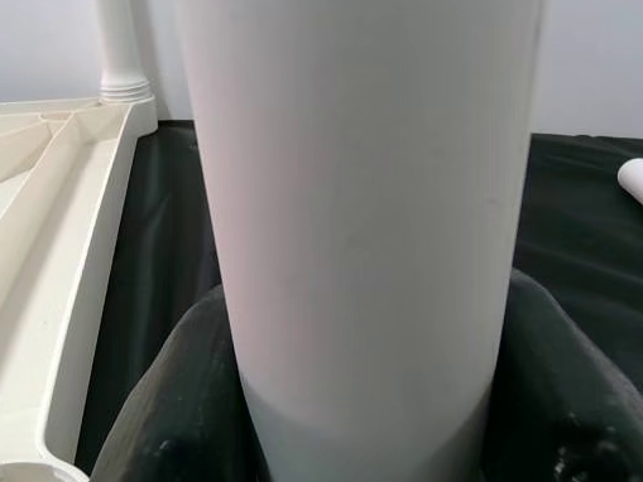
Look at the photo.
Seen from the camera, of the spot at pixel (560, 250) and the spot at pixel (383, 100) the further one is the spot at pixel (560, 250).
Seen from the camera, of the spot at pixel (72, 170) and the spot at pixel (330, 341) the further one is the spot at pixel (72, 170).
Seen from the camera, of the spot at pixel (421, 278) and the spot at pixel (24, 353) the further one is the spot at pixel (24, 353).
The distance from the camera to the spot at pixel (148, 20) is 0.514 metres.
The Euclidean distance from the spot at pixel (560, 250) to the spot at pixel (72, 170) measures 0.370 metres.
